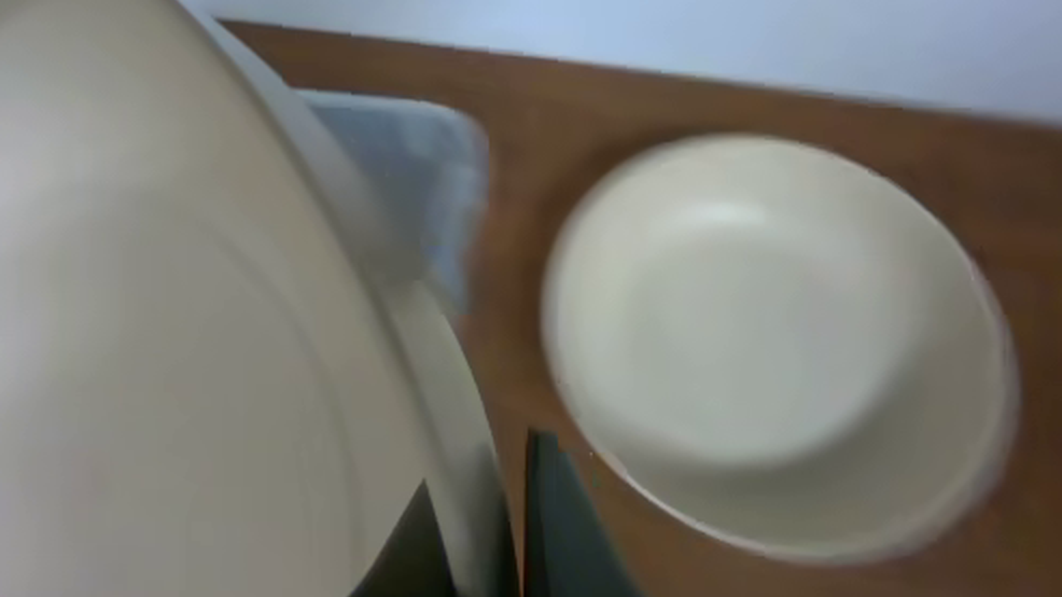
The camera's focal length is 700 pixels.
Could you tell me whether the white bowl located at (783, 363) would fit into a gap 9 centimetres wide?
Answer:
no
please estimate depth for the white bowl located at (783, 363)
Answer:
36.0 centimetres
